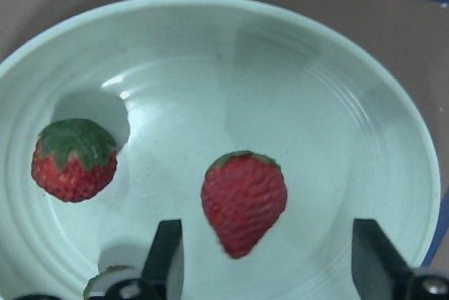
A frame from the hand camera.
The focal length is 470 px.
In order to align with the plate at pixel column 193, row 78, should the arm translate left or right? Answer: Left
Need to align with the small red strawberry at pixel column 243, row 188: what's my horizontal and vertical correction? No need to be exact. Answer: Left 1 cm and up 1 cm
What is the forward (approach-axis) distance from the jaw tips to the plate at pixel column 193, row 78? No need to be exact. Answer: 3 cm
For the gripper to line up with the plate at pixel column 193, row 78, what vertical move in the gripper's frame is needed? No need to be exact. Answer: Up 5 cm
